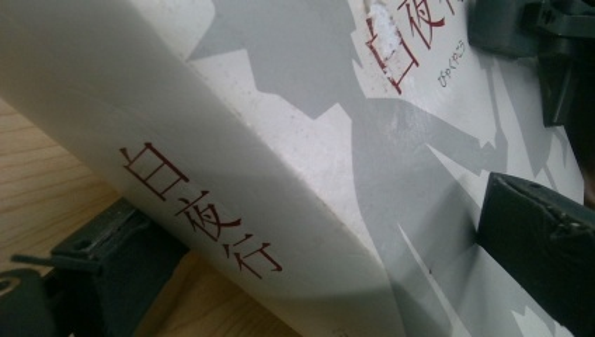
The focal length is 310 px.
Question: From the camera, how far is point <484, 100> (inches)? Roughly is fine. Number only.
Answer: 4

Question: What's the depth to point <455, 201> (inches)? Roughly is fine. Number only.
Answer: 3

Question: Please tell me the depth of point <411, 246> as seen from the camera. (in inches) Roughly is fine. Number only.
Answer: 3

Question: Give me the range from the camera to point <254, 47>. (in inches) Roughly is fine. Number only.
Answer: 2

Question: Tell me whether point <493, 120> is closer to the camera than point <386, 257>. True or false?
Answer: False

